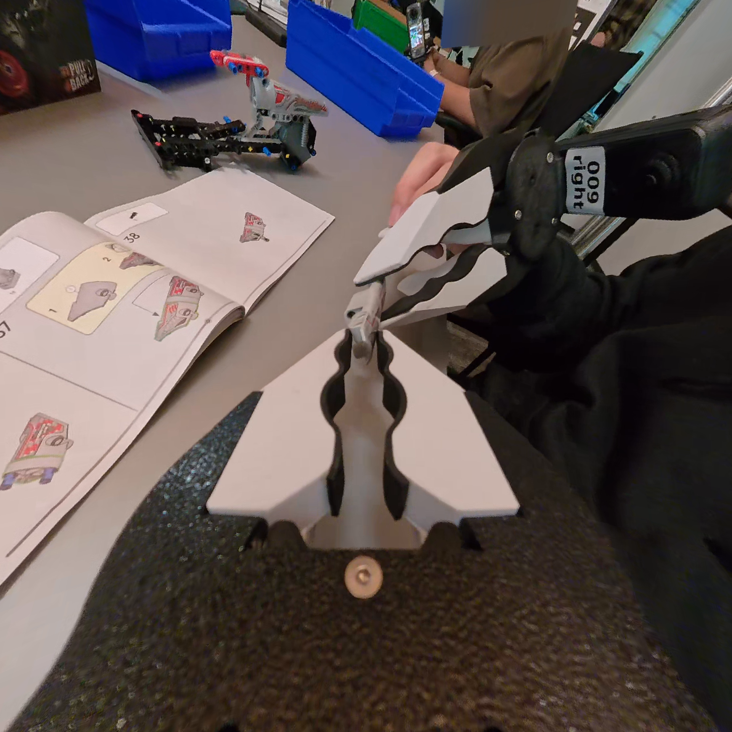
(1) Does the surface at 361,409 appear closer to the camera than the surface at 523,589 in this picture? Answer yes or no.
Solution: no
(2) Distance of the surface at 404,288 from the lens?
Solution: about 8.9 inches
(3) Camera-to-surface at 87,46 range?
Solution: about 11.6 inches
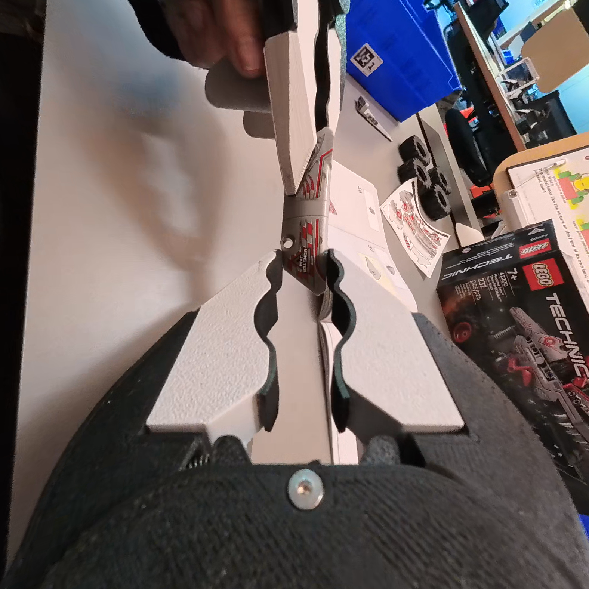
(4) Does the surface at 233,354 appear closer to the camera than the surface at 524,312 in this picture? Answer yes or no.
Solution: yes
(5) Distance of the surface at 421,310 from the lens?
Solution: about 14.3 inches
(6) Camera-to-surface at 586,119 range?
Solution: about 171.5 inches
